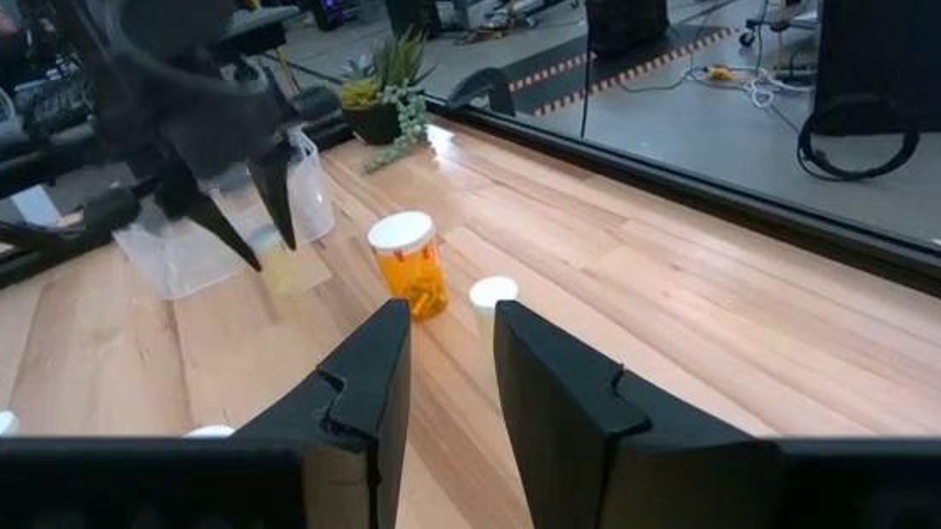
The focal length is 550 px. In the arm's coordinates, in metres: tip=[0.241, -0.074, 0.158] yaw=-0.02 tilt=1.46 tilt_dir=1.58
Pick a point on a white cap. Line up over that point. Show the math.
White cap: at (400, 232)
Spot straight below the gripper: below the picture
Gap right in the picture: about -0.045 m
Gap up in the picture: about 0.246 m
Picture right, in the arm's axes = (cos(yaw), sin(yaw)) = (cos(-0.02), sin(-0.02)) = (1.000, -0.020)
Picture up, in the arm's axes = (-sin(yaw), cos(yaw)) = (0.020, 1.000)
Move = gap right * picture right + gap up * picture up = -0.045 * (1.000, -0.020) + 0.246 * (0.020, 1.000) = (-0.040, 0.247) m
Goal = tip + move = (0.241, -0.074) + (-0.040, 0.247) = (0.201, 0.173) m
Distance to move = sqrt((-0.040)^2 + 0.247^2) = 0.250 m
Lined up to begin with (within 0.02 m)? 0.250 >= 0.02, so no
